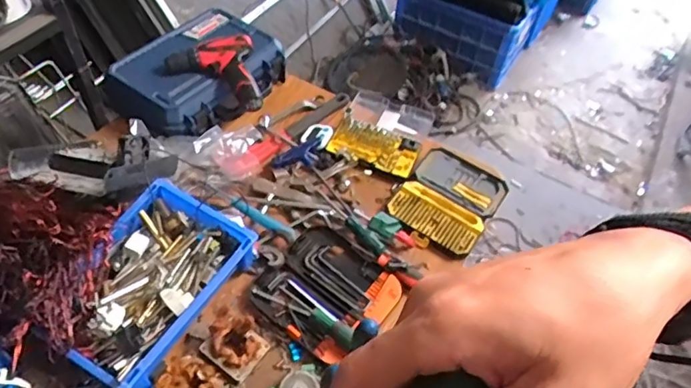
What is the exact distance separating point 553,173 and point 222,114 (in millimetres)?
1887

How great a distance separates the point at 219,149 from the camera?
1076 mm

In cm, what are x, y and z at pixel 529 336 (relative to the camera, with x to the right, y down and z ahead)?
(6.3, 4.9, 18.0)

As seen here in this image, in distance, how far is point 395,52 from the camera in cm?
259.0

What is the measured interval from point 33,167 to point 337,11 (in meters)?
1.987

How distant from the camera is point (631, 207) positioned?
2.560 metres

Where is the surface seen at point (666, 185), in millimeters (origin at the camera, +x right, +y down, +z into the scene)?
(1507, -42, 2479)

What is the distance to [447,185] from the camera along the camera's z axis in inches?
43.61

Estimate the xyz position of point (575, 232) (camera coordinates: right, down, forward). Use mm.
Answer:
(934, 156, 2147)

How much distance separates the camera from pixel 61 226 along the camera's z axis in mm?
771

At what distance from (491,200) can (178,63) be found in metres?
0.726

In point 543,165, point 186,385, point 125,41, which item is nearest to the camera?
point 186,385

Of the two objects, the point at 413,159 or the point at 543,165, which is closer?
the point at 413,159

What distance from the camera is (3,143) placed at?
1356 millimetres

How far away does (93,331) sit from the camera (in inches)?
30.47

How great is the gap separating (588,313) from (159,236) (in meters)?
0.816

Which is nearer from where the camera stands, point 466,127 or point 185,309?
point 185,309

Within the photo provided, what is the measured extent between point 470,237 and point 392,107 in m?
0.405

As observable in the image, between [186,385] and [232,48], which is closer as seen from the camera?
[186,385]

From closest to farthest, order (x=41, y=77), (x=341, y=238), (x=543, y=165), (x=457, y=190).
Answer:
(x=341, y=238), (x=457, y=190), (x=41, y=77), (x=543, y=165)

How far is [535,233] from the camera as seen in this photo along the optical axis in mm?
2045

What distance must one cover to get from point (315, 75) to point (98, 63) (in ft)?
3.079

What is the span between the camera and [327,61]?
2.522 meters
